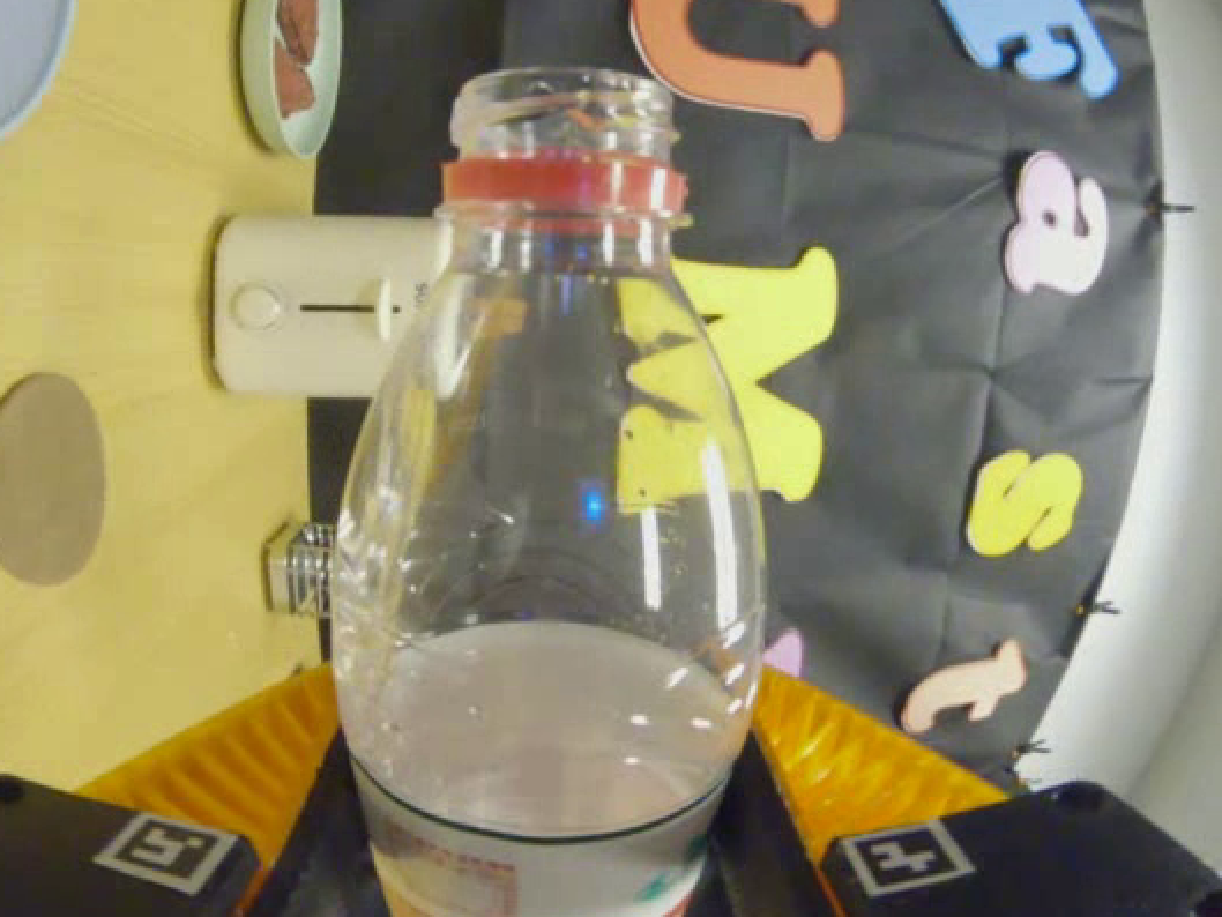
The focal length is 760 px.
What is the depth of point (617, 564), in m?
0.081
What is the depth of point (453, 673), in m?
0.081
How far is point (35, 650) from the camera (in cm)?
23.1
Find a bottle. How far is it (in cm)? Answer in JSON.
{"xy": [548, 597], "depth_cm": 8.0}
